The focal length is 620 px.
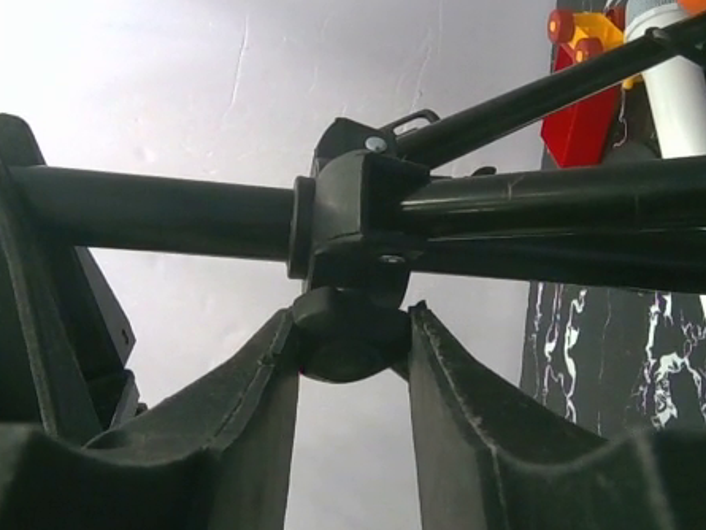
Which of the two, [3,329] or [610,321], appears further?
[610,321]

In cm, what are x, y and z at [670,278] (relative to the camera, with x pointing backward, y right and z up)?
(-16.5, 8.5, -0.4)

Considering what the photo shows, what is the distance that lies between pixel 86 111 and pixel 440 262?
0.595 metres

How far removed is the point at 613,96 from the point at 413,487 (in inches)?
18.83

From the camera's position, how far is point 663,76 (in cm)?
39.3

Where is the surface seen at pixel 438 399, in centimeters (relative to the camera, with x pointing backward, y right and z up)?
(-9.3, 1.3, -2.0)

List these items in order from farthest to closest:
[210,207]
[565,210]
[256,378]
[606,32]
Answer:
[606,32]
[210,207]
[565,210]
[256,378]

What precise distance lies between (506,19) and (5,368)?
0.673 m

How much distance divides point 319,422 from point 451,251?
1.922 ft

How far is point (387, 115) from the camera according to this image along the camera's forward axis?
68.1 centimetres

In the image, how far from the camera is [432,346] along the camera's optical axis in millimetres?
117

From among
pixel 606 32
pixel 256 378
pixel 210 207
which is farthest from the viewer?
pixel 606 32

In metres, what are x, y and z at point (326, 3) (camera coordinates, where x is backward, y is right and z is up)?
(-0.662, -0.029, 0.282)

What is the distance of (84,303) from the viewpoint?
0.558ft

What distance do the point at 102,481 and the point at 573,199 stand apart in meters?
0.106

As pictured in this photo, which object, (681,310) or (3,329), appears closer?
(3,329)

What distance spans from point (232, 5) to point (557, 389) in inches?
20.07

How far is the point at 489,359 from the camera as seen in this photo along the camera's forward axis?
0.718m

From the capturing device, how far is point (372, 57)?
2.210 feet

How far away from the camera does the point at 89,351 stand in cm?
17.4

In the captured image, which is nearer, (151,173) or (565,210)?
(565,210)

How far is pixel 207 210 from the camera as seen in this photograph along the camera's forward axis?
0.483ft

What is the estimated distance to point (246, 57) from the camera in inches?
25.87
